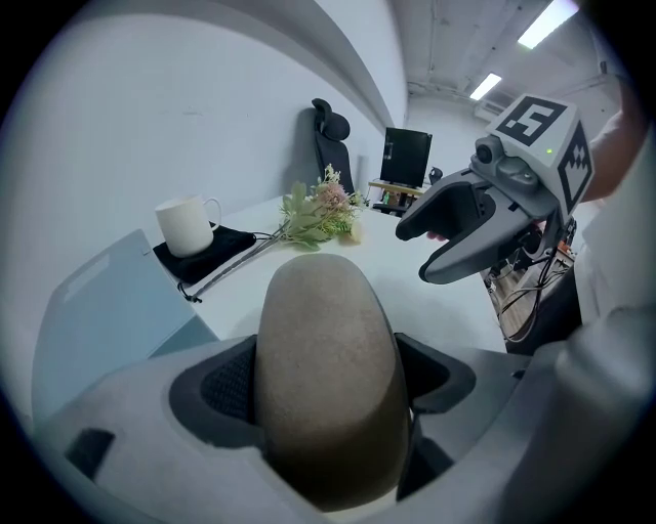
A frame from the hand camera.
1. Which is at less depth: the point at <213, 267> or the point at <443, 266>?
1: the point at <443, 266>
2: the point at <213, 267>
1
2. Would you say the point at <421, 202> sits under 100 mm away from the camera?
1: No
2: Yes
1
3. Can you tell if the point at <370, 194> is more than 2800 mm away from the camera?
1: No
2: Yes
1
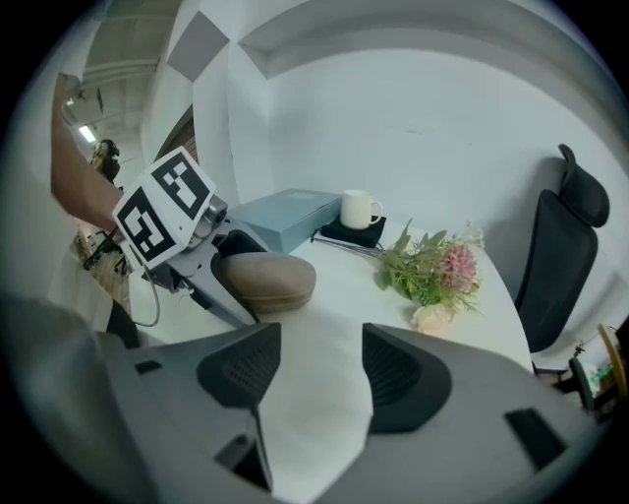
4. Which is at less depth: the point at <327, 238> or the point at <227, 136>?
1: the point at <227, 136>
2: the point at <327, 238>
2
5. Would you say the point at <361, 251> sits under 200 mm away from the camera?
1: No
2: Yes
1
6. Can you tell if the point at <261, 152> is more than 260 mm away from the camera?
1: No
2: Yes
2
